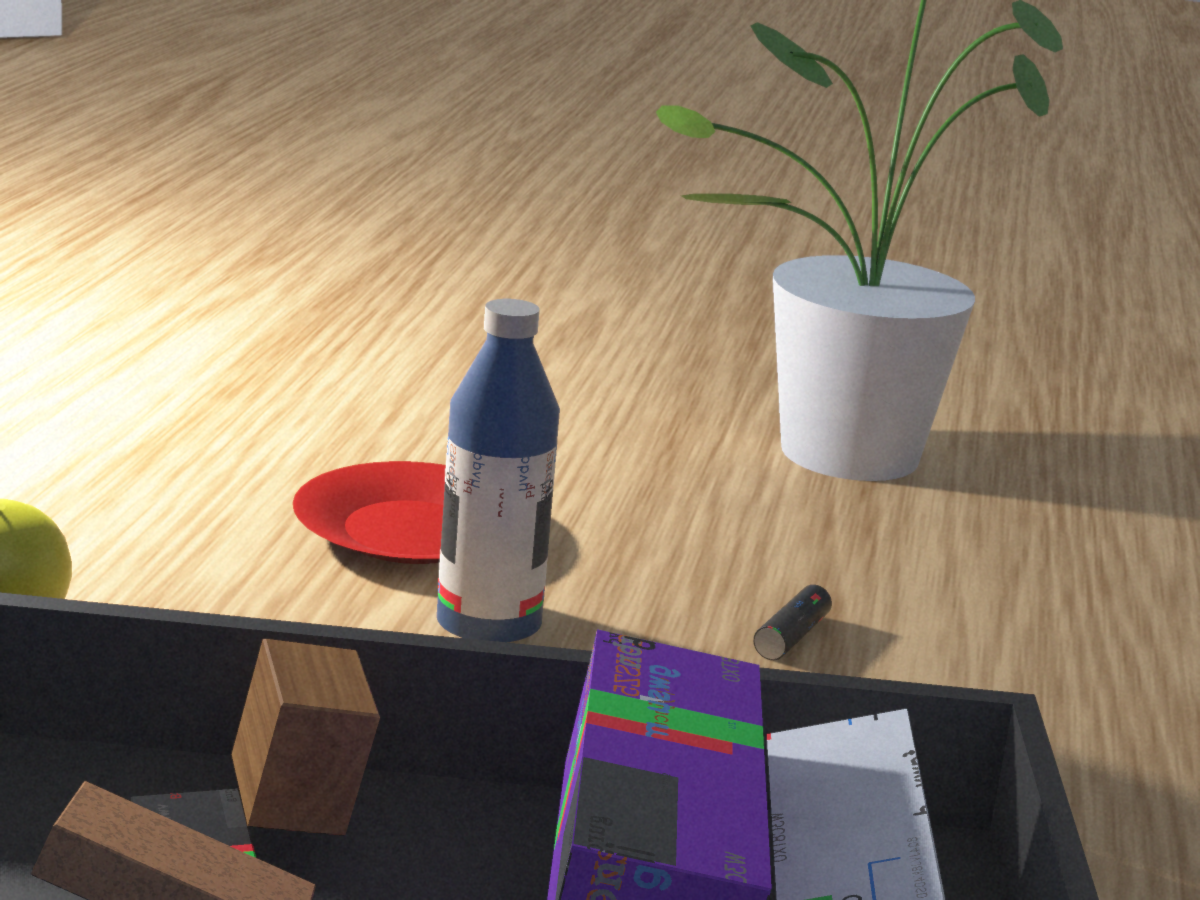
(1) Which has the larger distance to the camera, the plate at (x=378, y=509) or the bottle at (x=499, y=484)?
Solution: plate
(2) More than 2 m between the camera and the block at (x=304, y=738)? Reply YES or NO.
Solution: NO
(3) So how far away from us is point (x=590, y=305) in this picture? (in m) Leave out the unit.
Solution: 1.78
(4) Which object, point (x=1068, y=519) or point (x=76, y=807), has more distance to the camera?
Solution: point (x=1068, y=519)
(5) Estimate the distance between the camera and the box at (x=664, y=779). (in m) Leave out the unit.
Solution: 0.82
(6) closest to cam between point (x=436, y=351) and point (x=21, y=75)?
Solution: point (x=436, y=351)
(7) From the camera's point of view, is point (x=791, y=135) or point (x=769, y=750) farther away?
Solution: point (x=791, y=135)
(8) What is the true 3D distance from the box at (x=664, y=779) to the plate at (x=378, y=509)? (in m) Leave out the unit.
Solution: 0.55
